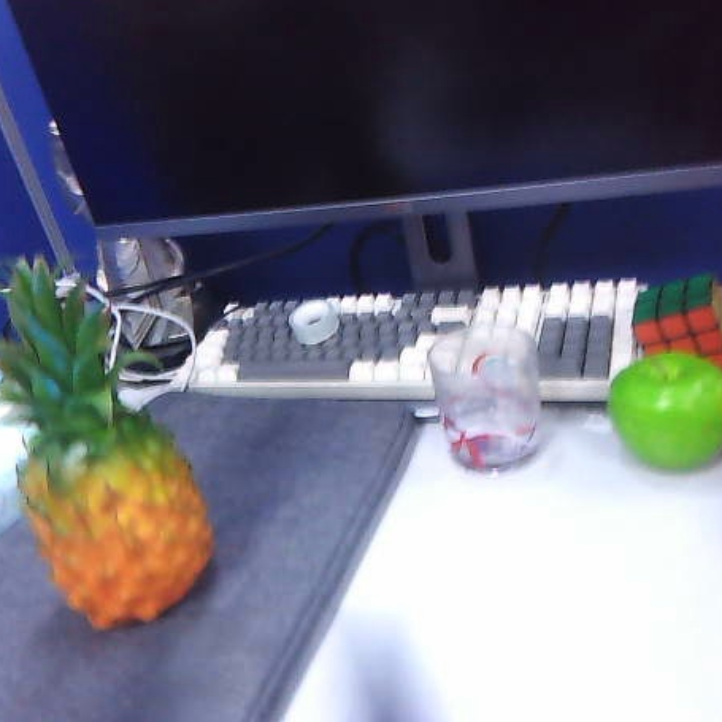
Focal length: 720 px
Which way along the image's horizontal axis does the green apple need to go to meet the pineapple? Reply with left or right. left
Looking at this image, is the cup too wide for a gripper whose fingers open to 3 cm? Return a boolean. true
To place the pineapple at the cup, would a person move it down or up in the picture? up
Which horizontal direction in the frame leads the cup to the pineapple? left
